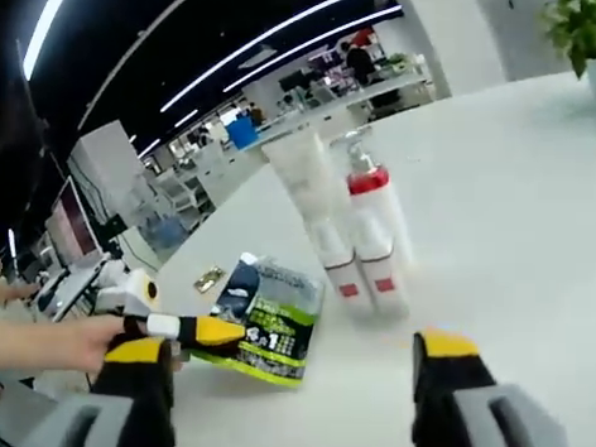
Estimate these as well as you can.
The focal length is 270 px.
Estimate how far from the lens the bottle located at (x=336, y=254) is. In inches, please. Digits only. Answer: 8.2
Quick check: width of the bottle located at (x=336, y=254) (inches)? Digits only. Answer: 1.1
